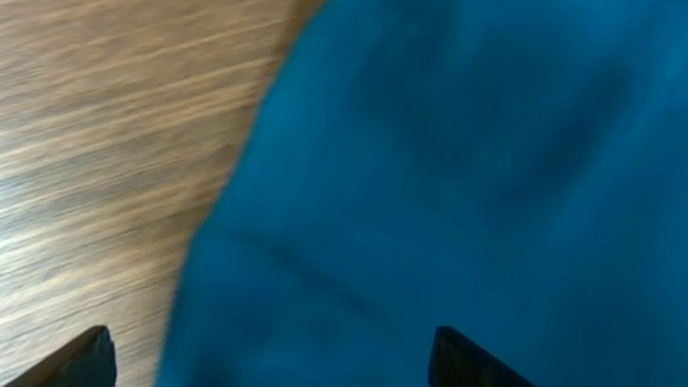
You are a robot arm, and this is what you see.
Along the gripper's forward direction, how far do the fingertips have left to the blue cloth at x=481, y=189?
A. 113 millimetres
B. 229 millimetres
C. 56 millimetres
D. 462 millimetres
C
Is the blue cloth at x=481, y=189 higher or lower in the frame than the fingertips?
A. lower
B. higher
B
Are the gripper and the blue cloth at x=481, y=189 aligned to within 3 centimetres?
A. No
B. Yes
A
